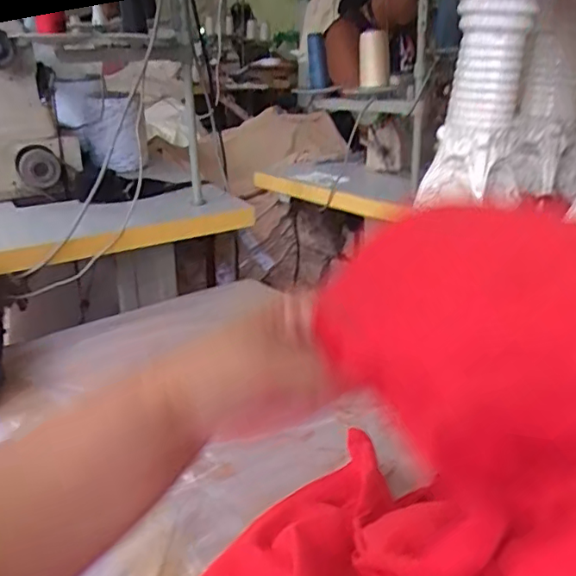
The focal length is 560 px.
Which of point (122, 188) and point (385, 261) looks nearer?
point (385, 261)

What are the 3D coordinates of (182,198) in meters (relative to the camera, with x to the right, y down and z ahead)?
(-0.207, -0.175, 1.102)

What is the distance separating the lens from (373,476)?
49.4 cm

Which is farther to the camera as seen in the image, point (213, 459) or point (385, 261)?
point (213, 459)

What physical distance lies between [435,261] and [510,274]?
0.131ft

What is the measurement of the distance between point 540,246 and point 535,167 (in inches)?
25.74

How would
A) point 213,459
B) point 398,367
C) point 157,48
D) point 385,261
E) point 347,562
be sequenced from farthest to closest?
point 157,48
point 213,459
point 347,562
point 398,367
point 385,261

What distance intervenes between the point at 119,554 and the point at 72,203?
0.721 metres

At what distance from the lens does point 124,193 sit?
1.025 meters

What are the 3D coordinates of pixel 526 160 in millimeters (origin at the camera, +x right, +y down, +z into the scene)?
(357, -190, 843)

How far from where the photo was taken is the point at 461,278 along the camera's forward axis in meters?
0.263

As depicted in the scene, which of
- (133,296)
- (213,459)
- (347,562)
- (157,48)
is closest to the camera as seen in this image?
(347,562)

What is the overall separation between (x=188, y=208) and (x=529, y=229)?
2.895ft

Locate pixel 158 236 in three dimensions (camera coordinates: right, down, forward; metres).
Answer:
(-0.218, -0.086, 0.945)

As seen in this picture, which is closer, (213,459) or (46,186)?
(213,459)

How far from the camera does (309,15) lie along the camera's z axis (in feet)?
8.512

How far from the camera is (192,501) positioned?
528 millimetres

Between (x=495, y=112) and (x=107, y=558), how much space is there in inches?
25.51

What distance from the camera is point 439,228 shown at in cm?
24.3

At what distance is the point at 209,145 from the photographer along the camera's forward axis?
1631mm

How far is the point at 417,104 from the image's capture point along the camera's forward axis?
1002 mm

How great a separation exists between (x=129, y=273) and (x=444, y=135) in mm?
730

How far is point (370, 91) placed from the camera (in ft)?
3.430
